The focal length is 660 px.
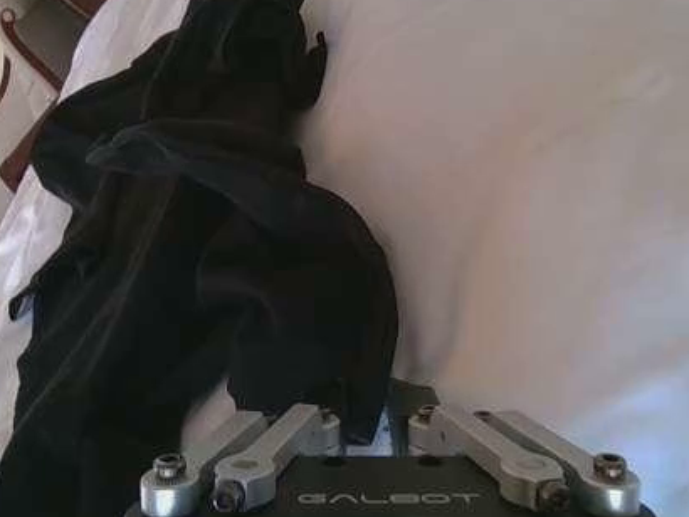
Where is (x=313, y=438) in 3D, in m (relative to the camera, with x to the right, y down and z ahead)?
(-0.007, 0.043, 0.156)

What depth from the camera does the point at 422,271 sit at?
0.250 m

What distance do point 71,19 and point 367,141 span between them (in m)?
3.375

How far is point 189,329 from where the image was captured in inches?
12.54

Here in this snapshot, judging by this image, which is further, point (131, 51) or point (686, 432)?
point (131, 51)

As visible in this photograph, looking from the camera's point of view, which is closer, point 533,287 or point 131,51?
point 533,287

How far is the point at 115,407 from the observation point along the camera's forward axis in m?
0.305

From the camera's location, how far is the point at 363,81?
350 mm

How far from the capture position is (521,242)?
0.225 m

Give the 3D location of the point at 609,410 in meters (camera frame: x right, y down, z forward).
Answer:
(0.071, 0.041, 0.177)

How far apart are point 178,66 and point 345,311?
0.281 m

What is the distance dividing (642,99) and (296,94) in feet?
0.711

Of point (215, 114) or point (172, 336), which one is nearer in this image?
point (172, 336)

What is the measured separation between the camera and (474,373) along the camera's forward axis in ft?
0.696

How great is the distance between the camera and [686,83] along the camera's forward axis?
21.3 cm

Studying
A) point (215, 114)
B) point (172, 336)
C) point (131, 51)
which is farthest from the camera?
point (131, 51)

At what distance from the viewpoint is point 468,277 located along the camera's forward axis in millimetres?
234

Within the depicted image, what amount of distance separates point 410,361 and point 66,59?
10.687 feet

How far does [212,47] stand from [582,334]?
13.41 inches

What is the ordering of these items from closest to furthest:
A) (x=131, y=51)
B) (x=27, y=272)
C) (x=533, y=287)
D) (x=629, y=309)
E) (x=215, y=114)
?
(x=629, y=309) < (x=533, y=287) < (x=215, y=114) < (x=27, y=272) < (x=131, y=51)

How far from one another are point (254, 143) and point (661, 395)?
189mm

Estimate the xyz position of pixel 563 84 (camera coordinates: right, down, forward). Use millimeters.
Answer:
(83, -66, 249)

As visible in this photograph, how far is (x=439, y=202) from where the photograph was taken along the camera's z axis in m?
0.262
